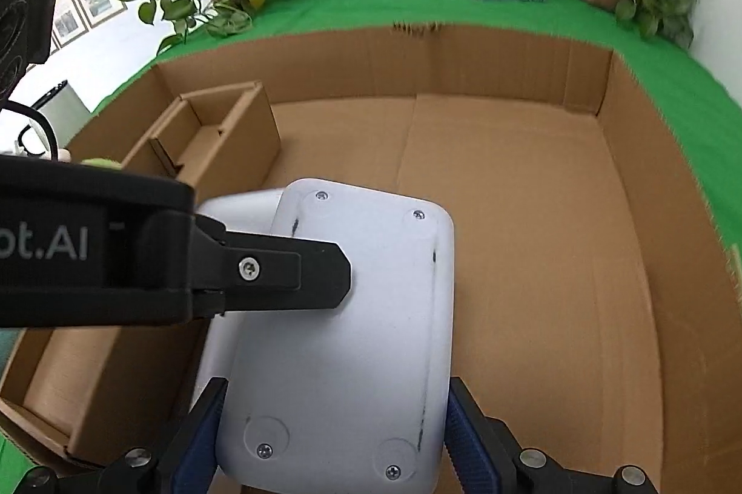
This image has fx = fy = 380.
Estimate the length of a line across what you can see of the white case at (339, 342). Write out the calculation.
Actual size: about 6.4 cm
Opposite edges: (240, 328), (450, 359)
Apparent size = sqrt((450 - 240)^2 + (359 - 328)^2) = 212 px
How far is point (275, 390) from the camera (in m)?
0.10
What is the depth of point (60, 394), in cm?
16.3
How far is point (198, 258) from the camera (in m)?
0.07
